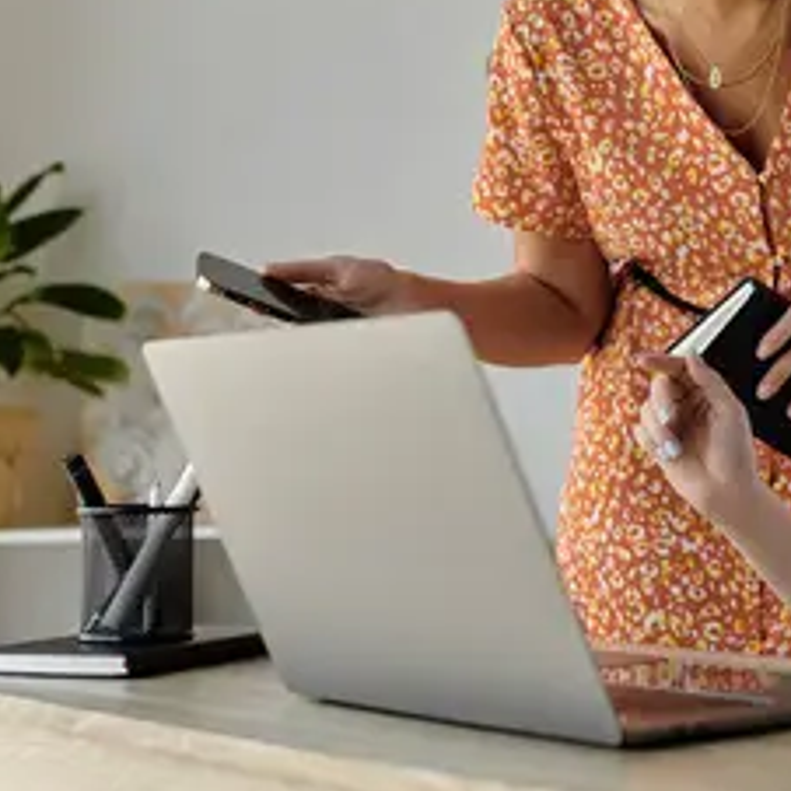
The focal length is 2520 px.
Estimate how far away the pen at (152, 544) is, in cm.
144.3
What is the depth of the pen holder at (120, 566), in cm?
145.9
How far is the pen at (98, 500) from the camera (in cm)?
146.2
